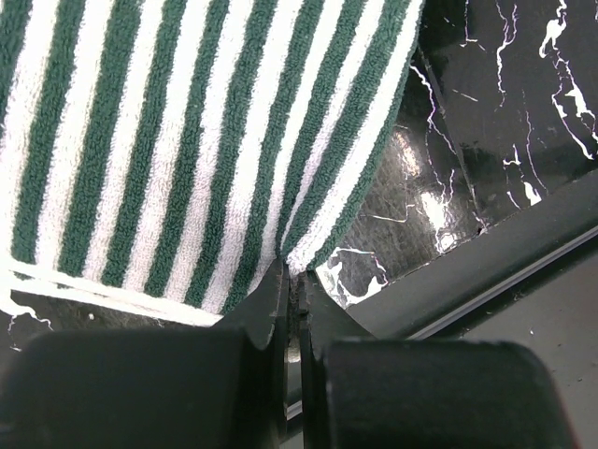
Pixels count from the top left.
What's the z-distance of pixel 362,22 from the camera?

It's 13.2 centimetres away.

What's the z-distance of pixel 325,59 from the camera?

It's 13.4 centimetres away.

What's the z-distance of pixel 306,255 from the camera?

It's 13.3 centimetres away.

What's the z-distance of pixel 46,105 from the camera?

It's 12.4 centimetres away.

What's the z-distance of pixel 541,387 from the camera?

It's 3.1 centimetres away.

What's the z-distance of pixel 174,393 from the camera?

It's 3.5 centimetres away.

